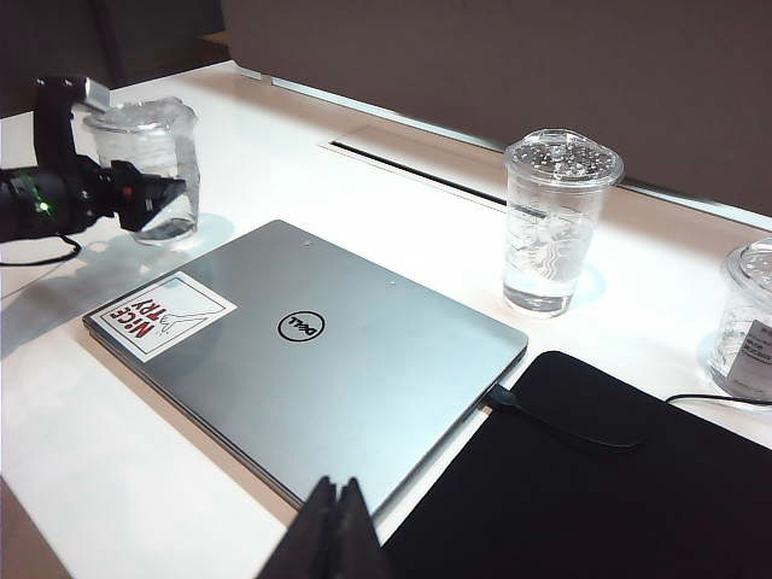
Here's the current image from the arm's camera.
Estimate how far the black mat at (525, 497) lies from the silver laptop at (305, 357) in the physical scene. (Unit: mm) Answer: 196 millimetres
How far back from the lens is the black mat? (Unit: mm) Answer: 357 millimetres
